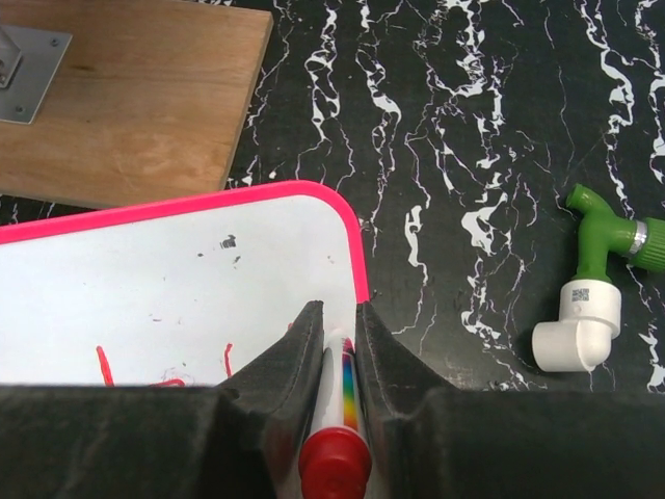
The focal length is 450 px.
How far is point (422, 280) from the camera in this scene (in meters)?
0.342

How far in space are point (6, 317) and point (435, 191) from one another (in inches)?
11.77

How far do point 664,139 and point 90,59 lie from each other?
514 millimetres

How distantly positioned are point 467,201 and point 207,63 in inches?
10.13

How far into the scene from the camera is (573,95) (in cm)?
40.5

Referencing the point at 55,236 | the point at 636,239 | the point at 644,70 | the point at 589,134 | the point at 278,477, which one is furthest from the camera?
the point at 644,70

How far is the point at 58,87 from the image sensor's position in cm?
39.2

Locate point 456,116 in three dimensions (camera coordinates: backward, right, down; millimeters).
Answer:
(-397, 110, -117)

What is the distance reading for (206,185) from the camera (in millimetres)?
361

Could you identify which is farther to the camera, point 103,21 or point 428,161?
point 103,21

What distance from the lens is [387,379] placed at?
0.267 feet

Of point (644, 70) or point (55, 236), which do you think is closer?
point (55, 236)

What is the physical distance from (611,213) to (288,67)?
0.301m

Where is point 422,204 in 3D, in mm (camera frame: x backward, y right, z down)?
(-366, 73, -37)

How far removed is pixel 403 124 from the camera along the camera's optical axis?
15.51 inches

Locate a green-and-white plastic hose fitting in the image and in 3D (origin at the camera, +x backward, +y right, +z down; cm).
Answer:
(600, 301), at (-28.7, 17.5, 3.4)

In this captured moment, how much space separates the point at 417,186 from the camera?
371mm

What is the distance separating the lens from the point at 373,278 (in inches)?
13.52
